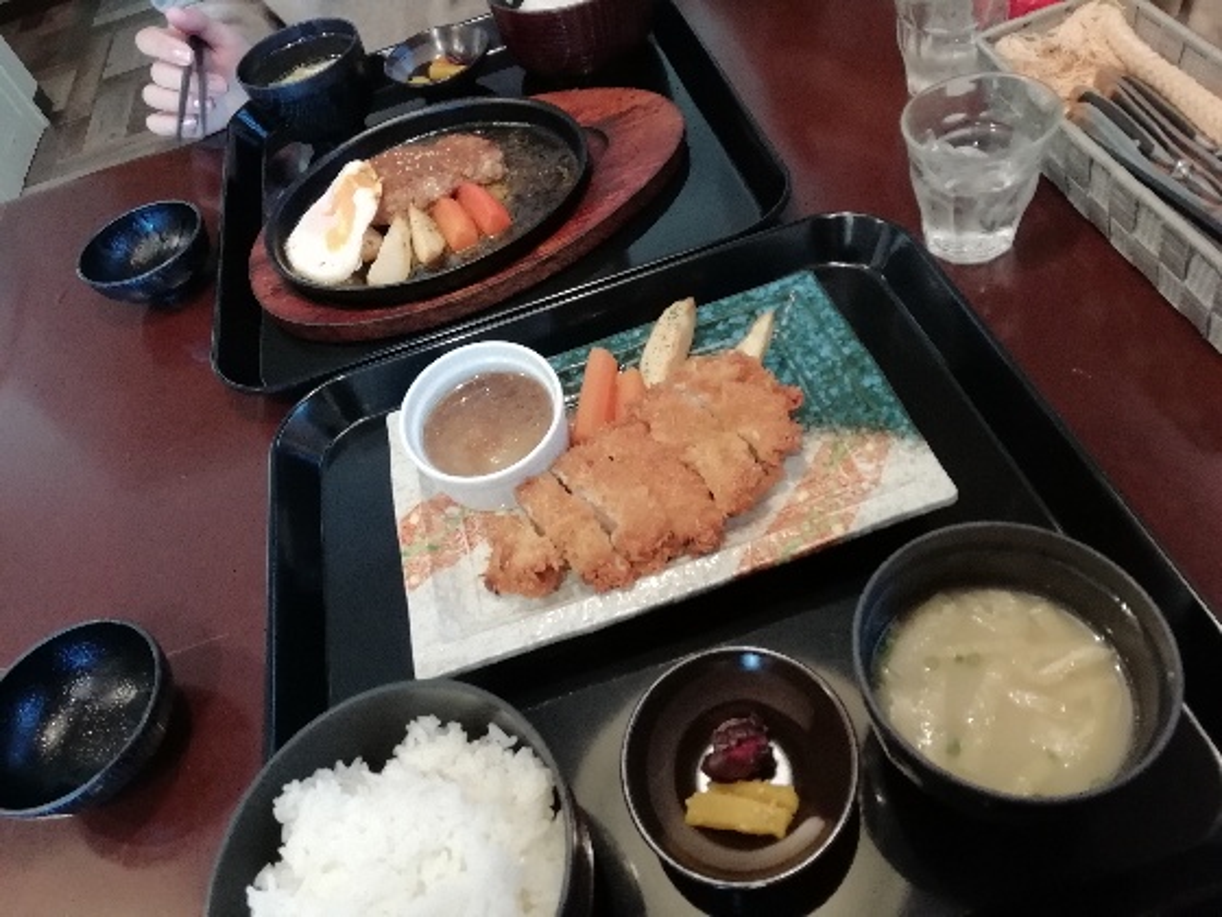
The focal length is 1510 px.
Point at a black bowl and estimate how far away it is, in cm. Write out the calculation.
Pixel: (1046, 579)
Endpoints: (867, 588), (1181, 697)
Size in pixels = sqrt((1181 - 867)**2 + (697 - 588)**2) = 332 px
Physical size ~ 11.4 cm
Depth = focal length * physical size / size in pixels = 1510 * 11.4 / 332 = 51.8 cm
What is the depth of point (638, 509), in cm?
59.3
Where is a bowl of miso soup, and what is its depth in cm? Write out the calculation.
Pixel: (1015, 667)
Endpoints: (858, 614), (1172, 723)
Size in pixels = sqrt((1172 - 858)**2 + (723 - 614)**2) = 332 px
Physical size ~ 11.3 cm
Depth = focal length * physical size / size in pixels = 1510 * 11.3 / 332 = 51.4 cm
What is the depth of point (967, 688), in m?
0.52
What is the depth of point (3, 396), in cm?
78.1
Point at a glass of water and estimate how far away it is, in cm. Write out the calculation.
Pixel: (976, 160)
Endpoints: (952, 260), (998, 73)
Size in pixels = sqrt((998 - 952)**2 + (260 - 73)**2) = 193 px
Physical size ~ 8.6 cm
Depth = focal length * physical size / size in pixels = 1510 * 8.6 / 193 = 67.3 cm
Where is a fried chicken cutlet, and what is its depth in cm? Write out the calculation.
Pixel: (653, 479)
Endpoints: (489, 586), (799, 389)
Size in pixels = sqrt((799 - 489)**2 + (586 - 389)**2) = 367 px
Physical size ~ 14.7 cm
Depth = focal length * physical size / size in pixels = 1510 * 14.7 / 367 = 60.5 cm
